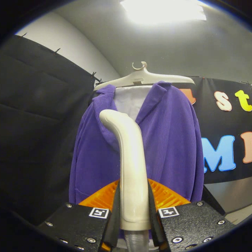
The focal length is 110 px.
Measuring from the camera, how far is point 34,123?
0.565 meters

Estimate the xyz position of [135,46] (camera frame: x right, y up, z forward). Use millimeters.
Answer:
(153, 1721, 1634)

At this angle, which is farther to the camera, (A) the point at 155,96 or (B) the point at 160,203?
(A) the point at 155,96

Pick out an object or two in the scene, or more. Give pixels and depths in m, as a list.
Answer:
- steamer (132, 168): 0.115 m

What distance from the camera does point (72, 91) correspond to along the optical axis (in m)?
0.897

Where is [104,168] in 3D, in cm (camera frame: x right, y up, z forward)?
(-5.3, -11.8, 26.2)

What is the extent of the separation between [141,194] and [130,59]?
103.07 inches

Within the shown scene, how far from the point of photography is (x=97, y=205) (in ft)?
0.246

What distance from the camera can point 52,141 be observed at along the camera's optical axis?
67.5 centimetres

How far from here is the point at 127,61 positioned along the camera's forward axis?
213.2cm

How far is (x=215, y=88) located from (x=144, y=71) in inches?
33.62

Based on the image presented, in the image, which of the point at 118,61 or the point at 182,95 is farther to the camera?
the point at 118,61

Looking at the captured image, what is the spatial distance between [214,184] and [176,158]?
0.395m

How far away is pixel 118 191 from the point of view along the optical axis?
10.1 centimetres

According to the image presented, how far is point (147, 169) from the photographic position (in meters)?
0.222

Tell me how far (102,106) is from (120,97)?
3.30 inches

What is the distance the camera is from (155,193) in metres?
0.095

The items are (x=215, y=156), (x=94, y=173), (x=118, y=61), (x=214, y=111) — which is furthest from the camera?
(x=118, y=61)
